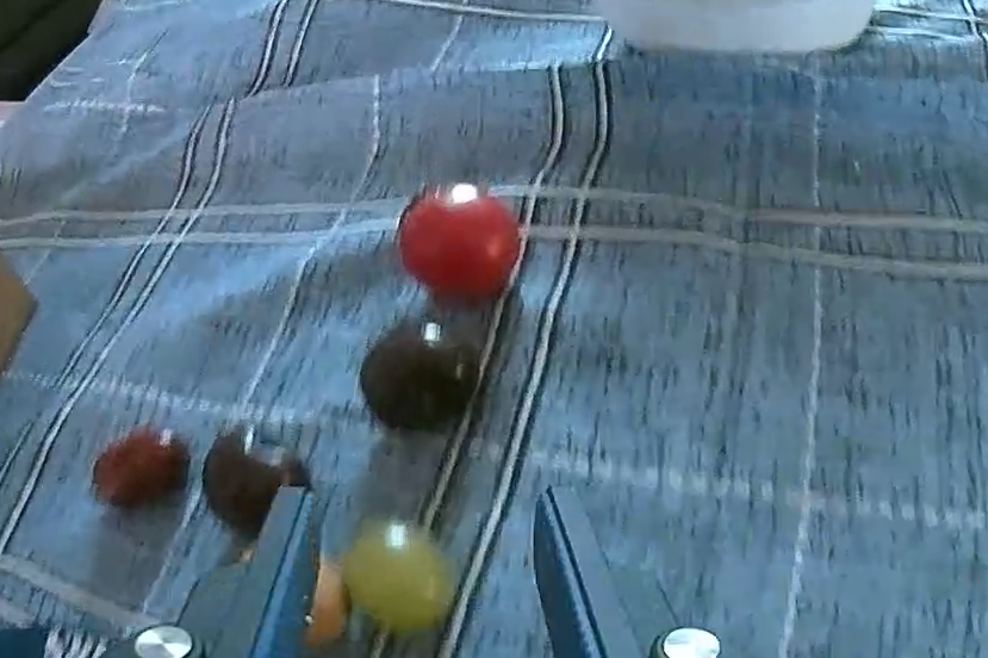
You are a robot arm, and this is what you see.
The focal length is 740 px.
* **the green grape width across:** 2.4cm
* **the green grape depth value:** 14.9cm
